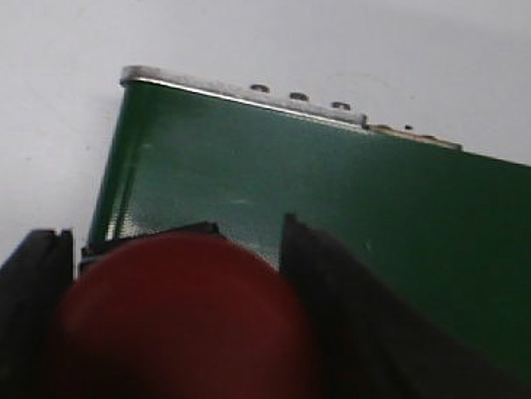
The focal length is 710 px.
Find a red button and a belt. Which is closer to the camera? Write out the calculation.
Red button: at (180, 357), depth ≈ 9.7 cm
Belt: at (406, 236), depth ≈ 22.8 cm
Comparison: 9.7 < 22.8
Closer to the camera: red button
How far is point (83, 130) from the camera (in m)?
0.298
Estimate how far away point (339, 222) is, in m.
0.228
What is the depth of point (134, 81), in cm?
23.4
